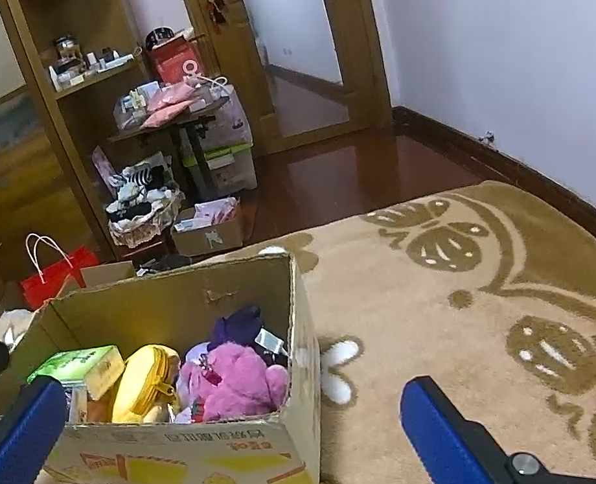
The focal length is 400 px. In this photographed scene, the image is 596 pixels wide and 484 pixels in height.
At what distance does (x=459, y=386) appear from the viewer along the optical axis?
284 mm

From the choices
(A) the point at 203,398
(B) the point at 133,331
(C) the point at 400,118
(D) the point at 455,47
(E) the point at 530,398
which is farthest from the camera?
(C) the point at 400,118

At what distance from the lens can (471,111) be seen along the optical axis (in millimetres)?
1512

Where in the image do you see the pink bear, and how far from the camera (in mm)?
(236,378), 199 mm

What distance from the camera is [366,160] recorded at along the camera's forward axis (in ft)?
6.052

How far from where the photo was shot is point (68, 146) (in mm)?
1185

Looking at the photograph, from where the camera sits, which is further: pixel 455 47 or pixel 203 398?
pixel 455 47

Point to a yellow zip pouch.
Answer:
(142, 385)

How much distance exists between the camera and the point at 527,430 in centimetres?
23.7

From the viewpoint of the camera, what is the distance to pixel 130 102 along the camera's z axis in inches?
48.72

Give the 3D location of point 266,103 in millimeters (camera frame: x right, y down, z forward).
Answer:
(-143, -697, 1934)

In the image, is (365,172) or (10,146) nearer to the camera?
(10,146)

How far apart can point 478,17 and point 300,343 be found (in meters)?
1.481

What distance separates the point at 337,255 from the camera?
1.516 feet

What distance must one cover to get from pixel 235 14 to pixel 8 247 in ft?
4.817

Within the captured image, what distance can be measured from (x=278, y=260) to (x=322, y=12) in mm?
1929

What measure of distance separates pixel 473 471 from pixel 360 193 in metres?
1.552

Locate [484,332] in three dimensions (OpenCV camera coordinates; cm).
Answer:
(16.6, 7.6, 31.9)

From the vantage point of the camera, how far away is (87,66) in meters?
1.256
